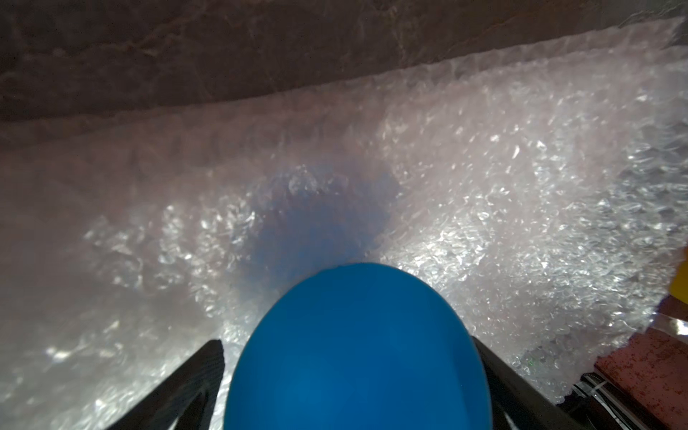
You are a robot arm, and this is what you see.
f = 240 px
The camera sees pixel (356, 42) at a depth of 4 in.
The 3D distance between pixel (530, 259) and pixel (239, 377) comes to 6 in.
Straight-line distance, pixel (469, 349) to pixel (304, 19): 5 in.
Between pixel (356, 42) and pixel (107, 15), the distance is 3 in.
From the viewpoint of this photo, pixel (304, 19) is 3 in away.
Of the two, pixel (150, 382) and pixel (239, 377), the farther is pixel (150, 382).
